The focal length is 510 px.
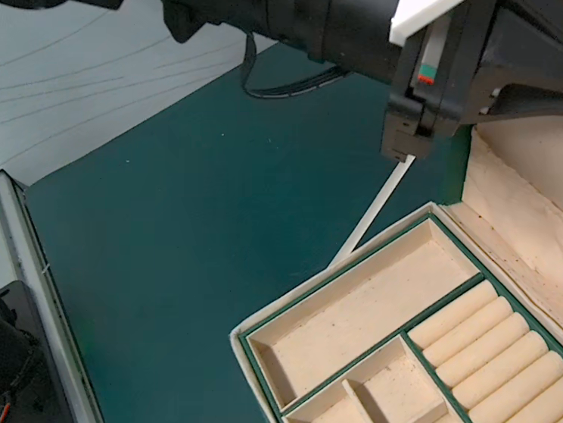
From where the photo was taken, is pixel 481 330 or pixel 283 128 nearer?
pixel 481 330

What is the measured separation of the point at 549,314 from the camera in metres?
0.278

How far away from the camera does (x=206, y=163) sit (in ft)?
2.027

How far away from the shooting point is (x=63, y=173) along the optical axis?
689mm

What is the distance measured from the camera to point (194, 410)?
1.302ft

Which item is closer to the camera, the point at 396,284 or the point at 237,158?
the point at 396,284

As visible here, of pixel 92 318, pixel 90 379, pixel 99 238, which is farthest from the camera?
pixel 99 238

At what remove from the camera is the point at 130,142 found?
0.695 meters

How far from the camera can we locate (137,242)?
0.558 m

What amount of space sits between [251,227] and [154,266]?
0.096 meters

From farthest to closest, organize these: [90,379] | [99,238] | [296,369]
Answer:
[99,238], [90,379], [296,369]

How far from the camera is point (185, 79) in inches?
28.40

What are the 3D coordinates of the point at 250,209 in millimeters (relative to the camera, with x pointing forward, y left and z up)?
(538, 25, -1)

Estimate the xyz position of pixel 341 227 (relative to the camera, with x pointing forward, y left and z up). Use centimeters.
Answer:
(47.7, -5.9, -1.4)

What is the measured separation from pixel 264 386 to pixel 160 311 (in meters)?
0.192

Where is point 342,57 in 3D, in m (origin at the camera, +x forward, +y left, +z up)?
(0.233, -0.029, 0.062)

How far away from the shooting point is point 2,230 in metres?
0.637

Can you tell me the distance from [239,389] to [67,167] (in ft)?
1.326

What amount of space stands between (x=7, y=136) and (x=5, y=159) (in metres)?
0.029

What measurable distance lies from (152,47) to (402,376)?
20.52 inches

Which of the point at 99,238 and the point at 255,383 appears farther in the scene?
the point at 99,238

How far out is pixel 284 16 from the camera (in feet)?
0.757

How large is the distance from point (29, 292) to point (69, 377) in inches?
4.59
